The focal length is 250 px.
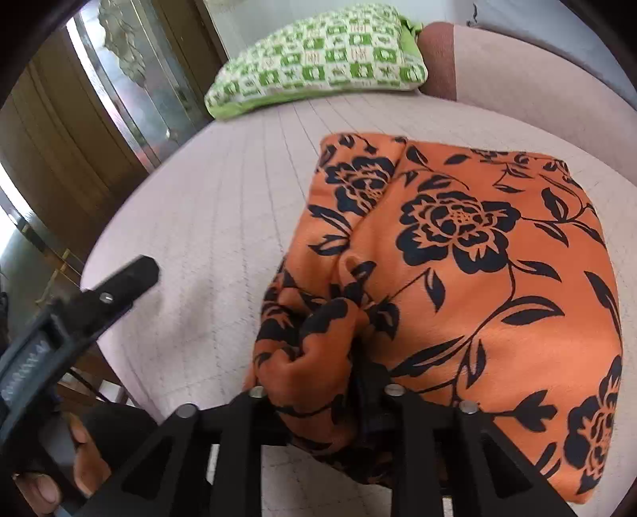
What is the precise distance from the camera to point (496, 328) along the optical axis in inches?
3.31

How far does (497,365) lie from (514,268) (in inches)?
1.88

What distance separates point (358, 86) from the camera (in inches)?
15.73

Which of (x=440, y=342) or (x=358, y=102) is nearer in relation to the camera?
(x=440, y=342)

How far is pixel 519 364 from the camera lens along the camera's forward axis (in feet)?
0.240

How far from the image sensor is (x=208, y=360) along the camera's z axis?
0.147m

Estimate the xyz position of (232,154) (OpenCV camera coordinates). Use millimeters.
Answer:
(-137, -201, 339)

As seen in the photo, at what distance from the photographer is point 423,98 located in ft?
1.174

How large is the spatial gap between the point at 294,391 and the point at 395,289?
0.066m

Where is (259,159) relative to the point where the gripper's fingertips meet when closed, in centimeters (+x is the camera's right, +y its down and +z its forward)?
(-8.0, -19.9, 16.7)

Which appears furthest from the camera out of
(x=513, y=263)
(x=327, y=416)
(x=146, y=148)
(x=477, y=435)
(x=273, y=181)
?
(x=146, y=148)

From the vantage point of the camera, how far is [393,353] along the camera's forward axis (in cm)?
10.1

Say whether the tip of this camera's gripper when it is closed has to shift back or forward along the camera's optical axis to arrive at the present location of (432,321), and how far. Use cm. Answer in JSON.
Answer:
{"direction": "back", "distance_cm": 3.2}

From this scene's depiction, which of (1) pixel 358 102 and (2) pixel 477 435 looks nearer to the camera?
(2) pixel 477 435

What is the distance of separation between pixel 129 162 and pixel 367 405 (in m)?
1.045

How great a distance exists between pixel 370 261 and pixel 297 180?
15.8 centimetres

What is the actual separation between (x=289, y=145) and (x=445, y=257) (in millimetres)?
280

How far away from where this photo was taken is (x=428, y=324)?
0.097 metres

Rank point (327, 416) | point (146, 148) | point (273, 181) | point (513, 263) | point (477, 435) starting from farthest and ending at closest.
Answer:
1. point (146, 148)
2. point (273, 181)
3. point (513, 263)
4. point (327, 416)
5. point (477, 435)

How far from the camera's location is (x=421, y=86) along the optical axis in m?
0.408

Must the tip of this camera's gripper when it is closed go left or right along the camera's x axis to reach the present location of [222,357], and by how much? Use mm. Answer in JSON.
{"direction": "left", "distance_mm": 64}

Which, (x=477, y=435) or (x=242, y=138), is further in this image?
(x=242, y=138)

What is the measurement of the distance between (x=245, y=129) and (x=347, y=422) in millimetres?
513

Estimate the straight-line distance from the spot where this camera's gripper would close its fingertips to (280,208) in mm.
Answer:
137

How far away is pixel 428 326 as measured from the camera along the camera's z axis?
0.097 metres

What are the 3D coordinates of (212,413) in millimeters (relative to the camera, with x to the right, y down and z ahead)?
(-36, 46, 69)

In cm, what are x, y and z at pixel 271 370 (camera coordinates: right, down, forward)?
(-1.5, 2.9, 7.3)
